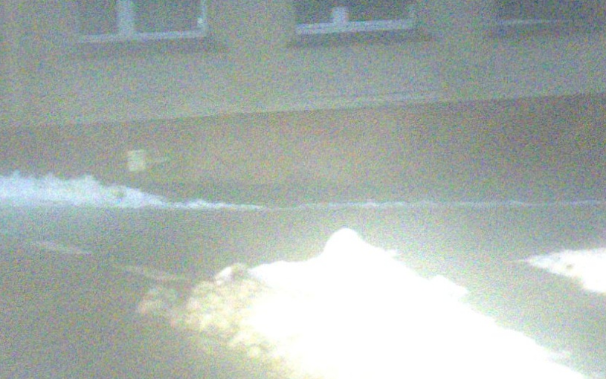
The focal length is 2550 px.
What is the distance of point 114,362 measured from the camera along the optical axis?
13323 millimetres

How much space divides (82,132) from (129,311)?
47.4 ft

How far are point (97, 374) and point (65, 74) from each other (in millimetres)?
17499

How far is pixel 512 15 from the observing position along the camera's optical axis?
3264 centimetres

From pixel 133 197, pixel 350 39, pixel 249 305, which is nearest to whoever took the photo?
pixel 249 305

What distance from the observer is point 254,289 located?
15.3m

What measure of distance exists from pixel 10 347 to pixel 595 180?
65.6ft

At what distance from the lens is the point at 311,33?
31.5 m

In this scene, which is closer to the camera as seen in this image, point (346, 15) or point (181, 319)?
point (181, 319)

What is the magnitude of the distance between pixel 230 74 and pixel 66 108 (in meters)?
2.14

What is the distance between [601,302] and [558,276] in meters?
1.29

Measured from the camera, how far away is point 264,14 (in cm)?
3120

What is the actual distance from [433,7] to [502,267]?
15542 mm

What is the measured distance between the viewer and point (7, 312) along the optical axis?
16.4 metres

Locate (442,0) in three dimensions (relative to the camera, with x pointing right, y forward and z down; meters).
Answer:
(1.76, 32.31, -2.38)

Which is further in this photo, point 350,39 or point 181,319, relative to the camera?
point 350,39

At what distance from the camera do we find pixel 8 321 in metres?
15.9

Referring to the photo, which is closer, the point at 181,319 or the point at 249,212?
the point at 181,319

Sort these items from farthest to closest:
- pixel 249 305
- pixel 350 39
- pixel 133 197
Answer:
pixel 350 39 > pixel 133 197 > pixel 249 305

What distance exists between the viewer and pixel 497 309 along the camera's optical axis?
554 inches

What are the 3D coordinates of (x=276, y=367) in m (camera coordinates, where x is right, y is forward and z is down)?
(-0.13, 13.11, 0.91)

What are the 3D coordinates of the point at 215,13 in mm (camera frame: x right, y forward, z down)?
(-1082, 31317, -2148)

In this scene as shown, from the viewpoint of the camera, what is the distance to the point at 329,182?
3161 cm
